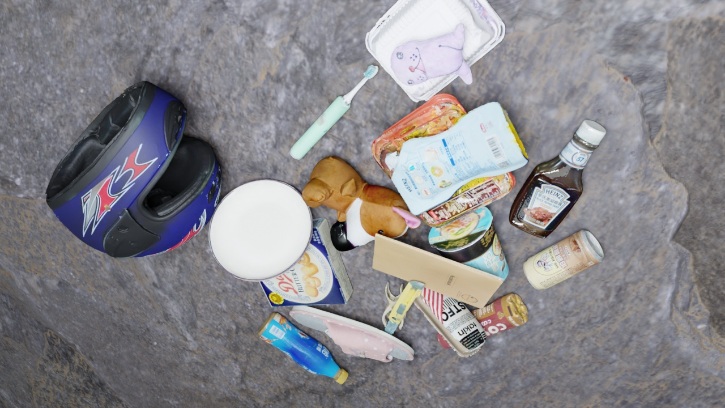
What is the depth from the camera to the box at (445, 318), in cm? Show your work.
Edges: (425, 287), (477, 351)
True size across the view ≈ 15.1 cm
Apparent size = sqrt((477 - 425)^2 + (351 - 287)^2) = 82 px
Focal length ≈ 520 px
Depth = focal length * true size / apparent size = 520 * 15.1 / 82 = 95.8 cm
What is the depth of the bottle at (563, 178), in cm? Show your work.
Edges: (596, 122), (524, 231)
True size across the view ≈ 19.9 cm
Apparent size = sqrt((596 - 524)^2 + (231 - 122)^2) = 131 px
Depth = focal length * true size / apparent size = 520 * 19.9 / 131 = 79.0 cm
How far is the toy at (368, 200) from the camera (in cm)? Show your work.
Edges: (326, 156), (390, 238)
True size across the view ≈ 17.4 cm
Apparent size = sqrt((390 - 326)^2 + (238 - 156)^2) = 104 px
Depth = focal length * true size / apparent size = 520 * 17.4 / 104 = 87.0 cm
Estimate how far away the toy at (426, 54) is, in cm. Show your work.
Edges: (390, 65), (469, 66)
True size across the view ≈ 10.5 cm
Apparent size = sqrt((469 - 390)^2 + (66 - 65)^2) = 79 px
Depth = focal length * true size / apparent size = 520 * 10.5 / 79 = 69.1 cm
